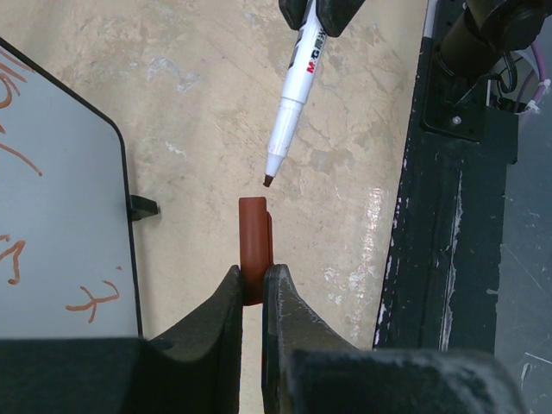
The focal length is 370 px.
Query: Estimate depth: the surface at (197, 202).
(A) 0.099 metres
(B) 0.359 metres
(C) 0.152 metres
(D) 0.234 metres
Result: (B) 0.359 metres
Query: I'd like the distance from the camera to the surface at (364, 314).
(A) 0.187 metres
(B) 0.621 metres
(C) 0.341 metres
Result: (C) 0.341 metres
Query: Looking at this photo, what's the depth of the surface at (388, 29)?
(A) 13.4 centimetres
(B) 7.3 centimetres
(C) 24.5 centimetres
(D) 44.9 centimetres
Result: (D) 44.9 centimetres
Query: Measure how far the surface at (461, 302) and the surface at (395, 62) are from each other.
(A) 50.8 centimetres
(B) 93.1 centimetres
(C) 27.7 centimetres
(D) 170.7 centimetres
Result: (C) 27.7 centimetres
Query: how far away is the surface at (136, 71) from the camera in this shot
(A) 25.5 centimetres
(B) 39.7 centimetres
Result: (B) 39.7 centimetres
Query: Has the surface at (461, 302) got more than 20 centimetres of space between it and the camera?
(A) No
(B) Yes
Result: (B) Yes
